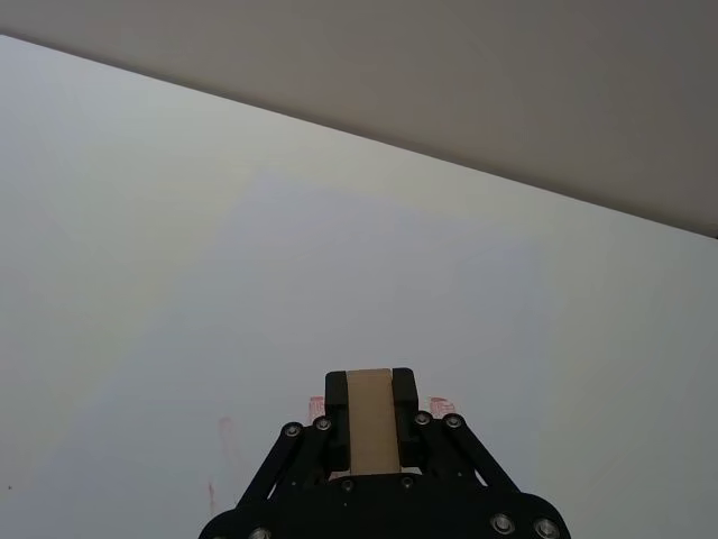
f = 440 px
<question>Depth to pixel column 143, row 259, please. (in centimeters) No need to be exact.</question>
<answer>Seen from the camera, pixel column 143, row 259 lies at a depth of 27 cm.</answer>
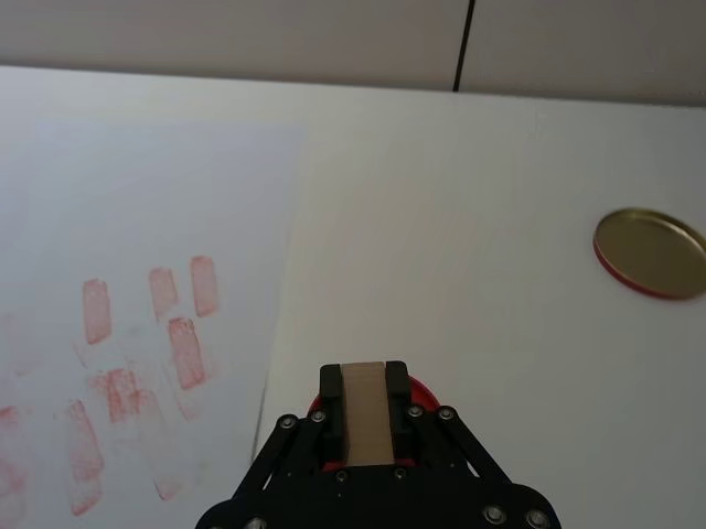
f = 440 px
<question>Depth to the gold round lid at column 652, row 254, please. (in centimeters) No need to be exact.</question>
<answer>Seen from the camera, the gold round lid at column 652, row 254 lies at a depth of 26 cm.</answer>
